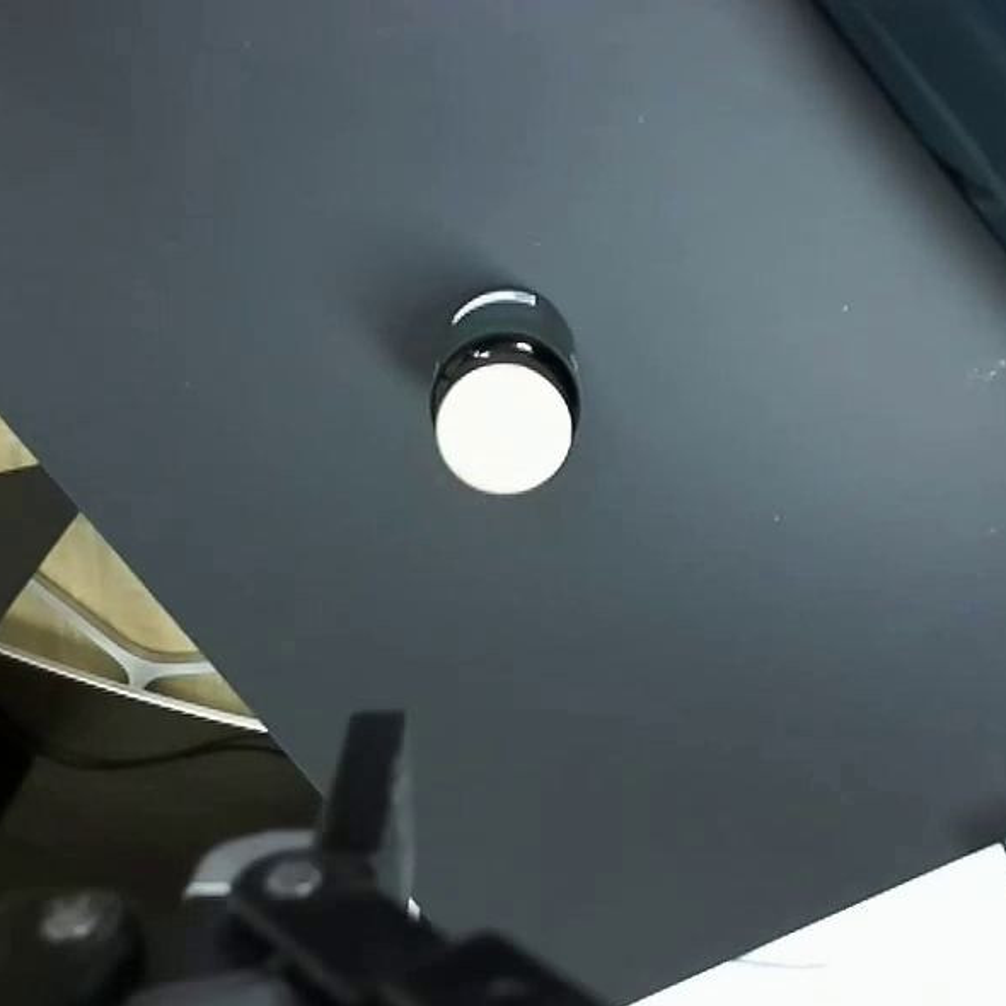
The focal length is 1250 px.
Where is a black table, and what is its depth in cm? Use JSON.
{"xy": [785, 650], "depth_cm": 68.5}
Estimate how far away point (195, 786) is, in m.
1.653
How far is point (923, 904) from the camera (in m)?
0.768
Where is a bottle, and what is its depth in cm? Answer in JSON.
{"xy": [510, 335], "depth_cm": 52.2}
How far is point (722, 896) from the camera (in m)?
0.771
